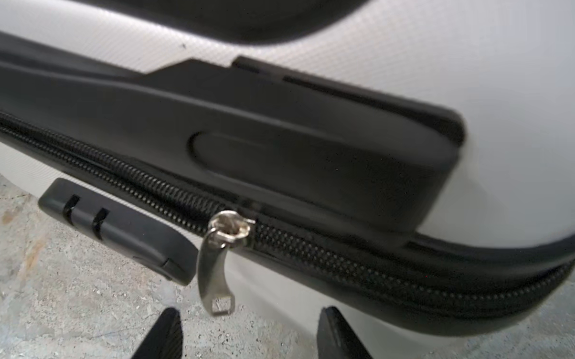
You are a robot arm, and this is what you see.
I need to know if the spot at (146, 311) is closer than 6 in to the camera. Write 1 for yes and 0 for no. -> 0
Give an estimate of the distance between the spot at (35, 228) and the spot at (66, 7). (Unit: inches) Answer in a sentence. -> The distance separating the spot at (35, 228) and the spot at (66, 7) is roughly 9.5 in.
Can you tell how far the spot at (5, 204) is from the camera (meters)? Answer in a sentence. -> The spot at (5, 204) lies at roughly 0.240 m from the camera.
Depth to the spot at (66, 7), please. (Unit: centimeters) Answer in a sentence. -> From where the picture was taken, the spot at (66, 7) is about 6.4 cm away.
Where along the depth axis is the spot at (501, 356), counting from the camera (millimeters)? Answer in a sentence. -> The spot at (501, 356) is at a depth of 261 mm.
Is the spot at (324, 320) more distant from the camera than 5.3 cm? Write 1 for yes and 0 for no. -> 1
